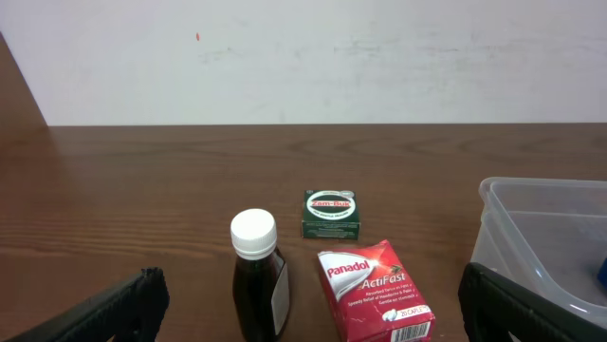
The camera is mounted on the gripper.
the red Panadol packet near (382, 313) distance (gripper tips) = 16.1 centimetres
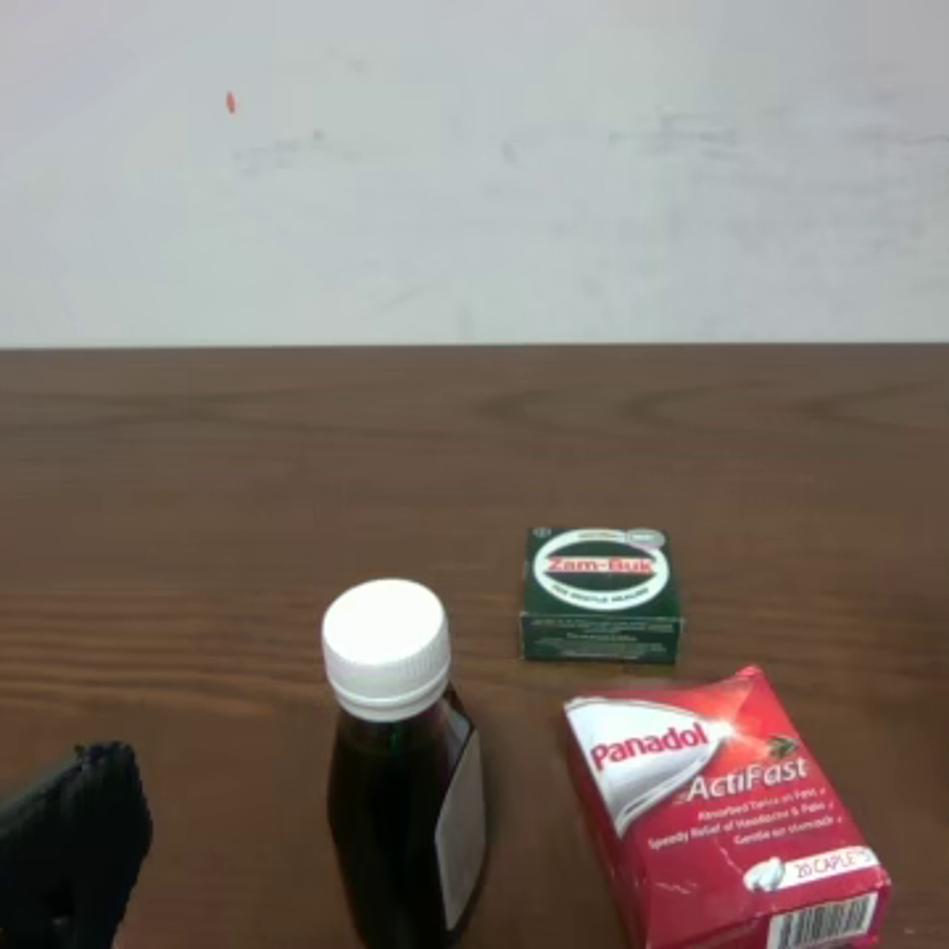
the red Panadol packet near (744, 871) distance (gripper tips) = 16.1 centimetres
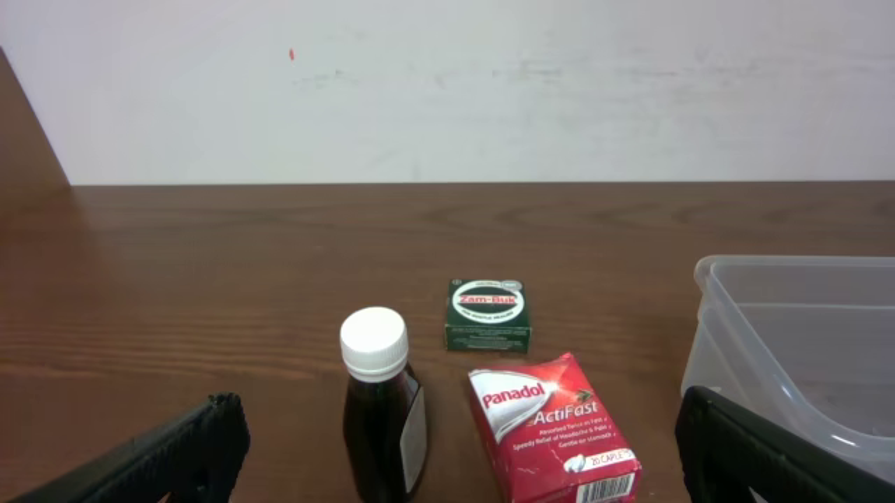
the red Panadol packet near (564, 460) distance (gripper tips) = 16.1 centimetres
